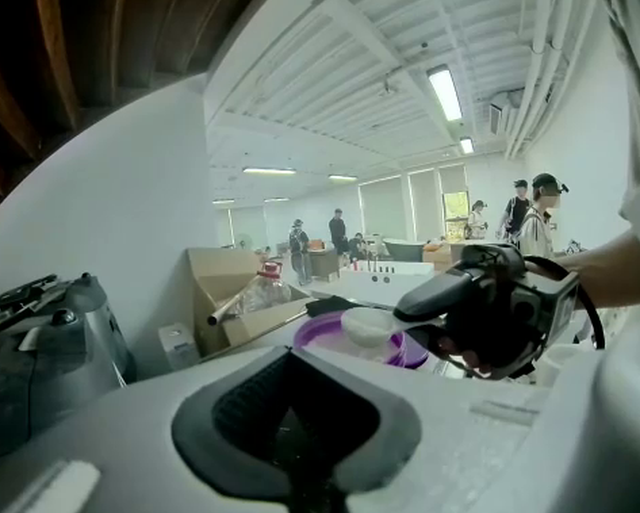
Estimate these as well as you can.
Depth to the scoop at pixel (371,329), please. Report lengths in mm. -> 156 mm
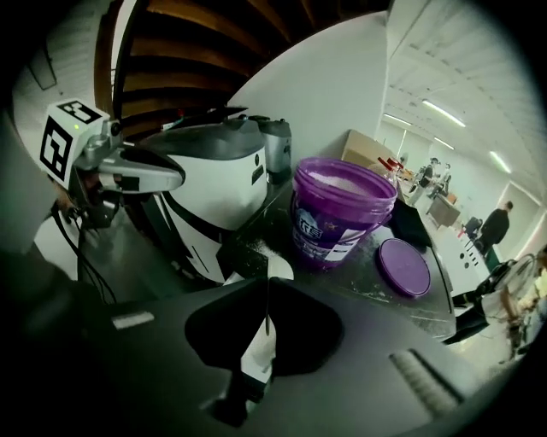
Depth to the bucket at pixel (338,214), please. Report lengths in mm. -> 144 mm
